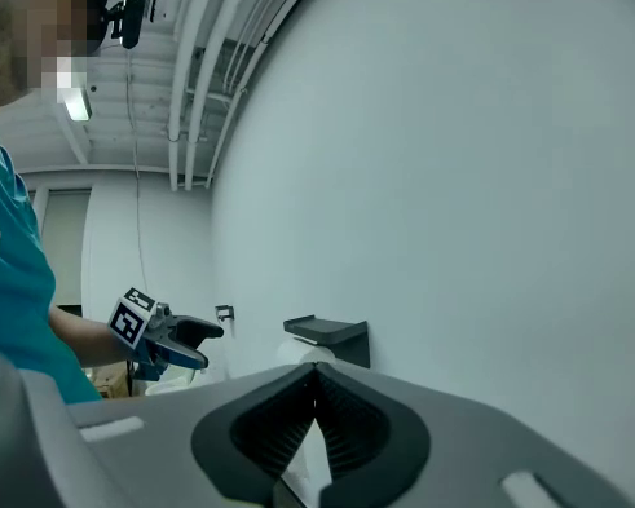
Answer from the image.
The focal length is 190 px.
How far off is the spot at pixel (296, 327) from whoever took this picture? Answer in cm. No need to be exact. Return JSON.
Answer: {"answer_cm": 37}
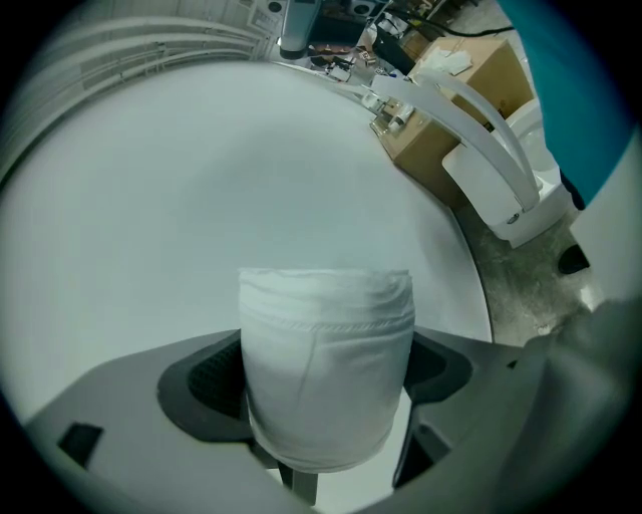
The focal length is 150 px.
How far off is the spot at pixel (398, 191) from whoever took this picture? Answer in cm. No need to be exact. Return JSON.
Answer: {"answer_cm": 45}
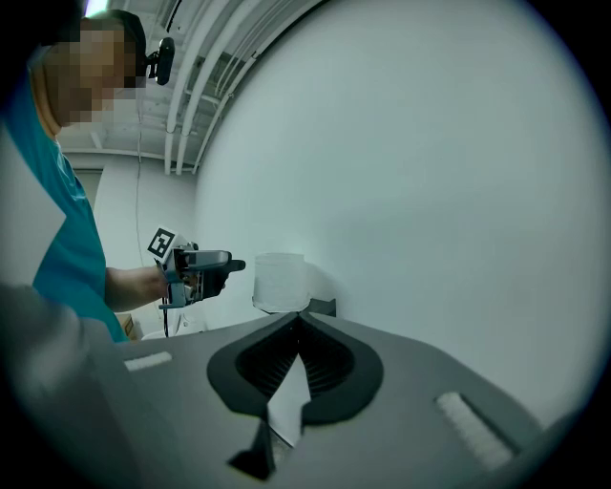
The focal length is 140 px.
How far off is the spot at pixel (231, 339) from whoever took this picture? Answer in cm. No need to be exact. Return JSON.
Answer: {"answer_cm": 6}
